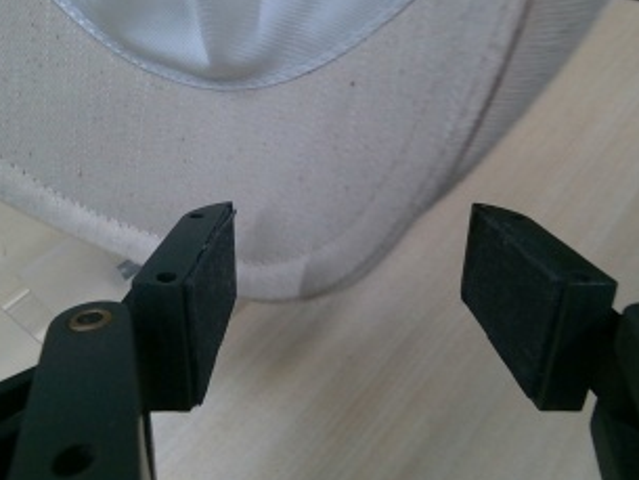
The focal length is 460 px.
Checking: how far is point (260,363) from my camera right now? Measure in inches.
Approx. 7.9 inches.
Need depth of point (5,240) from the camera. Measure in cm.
Approx. 21.1 centimeters.
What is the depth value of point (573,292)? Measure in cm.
Approx. 7.5 centimeters.
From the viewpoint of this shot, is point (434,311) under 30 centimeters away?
Yes.
